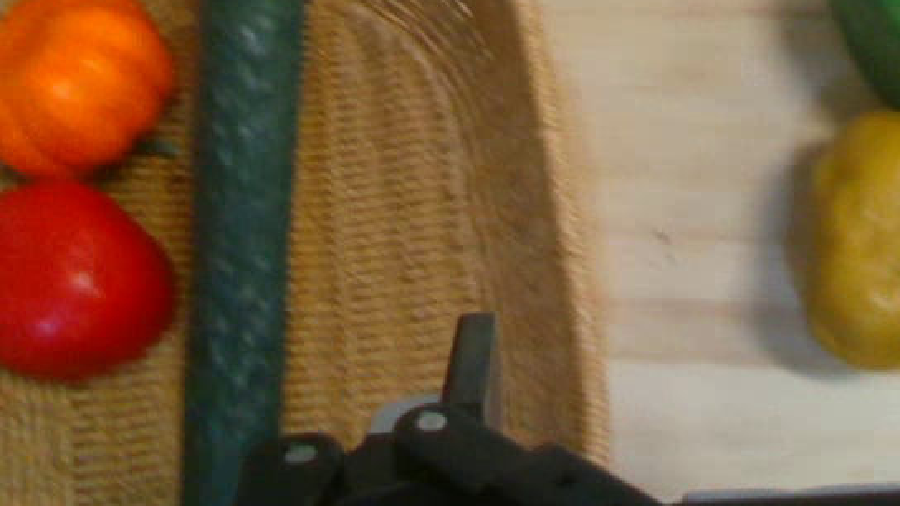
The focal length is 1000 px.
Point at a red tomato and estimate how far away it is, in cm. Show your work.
Position in the image: (73, 283)
Endpoints: (88, 186), (88, 377)
Size in the image = 377 - 186 = 191 px
True size ≈ 6.9 cm
Distance from the camera = focal length · true size / size in the image = 1000 · 6.9 / 191 = 36.1 cm
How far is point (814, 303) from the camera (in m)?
0.336
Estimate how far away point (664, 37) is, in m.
0.410
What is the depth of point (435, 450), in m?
0.122
